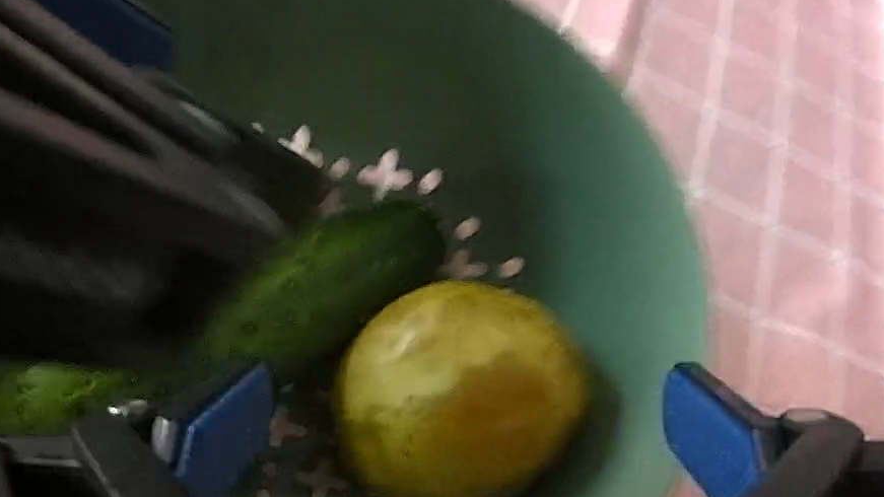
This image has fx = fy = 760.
Q1. Please determine how far apart the green colander bowl seen at (x=409, y=74) and the yellow pear-like fruit seen at (x=460, y=389) are.
A1. roughly 108 millimeters

Q2. Would a 100 millimeters slot accommodate the yellow pear-like fruit seen at (x=460, y=389) widthwise? Reply YES or NO.
A2. YES

Q3. Please compare the yellow pear-like fruit seen at (x=460, y=389) and the green colander bowl seen at (x=409, y=74) and say which is nearer to the camera.
A3. The yellow pear-like fruit is nearer.

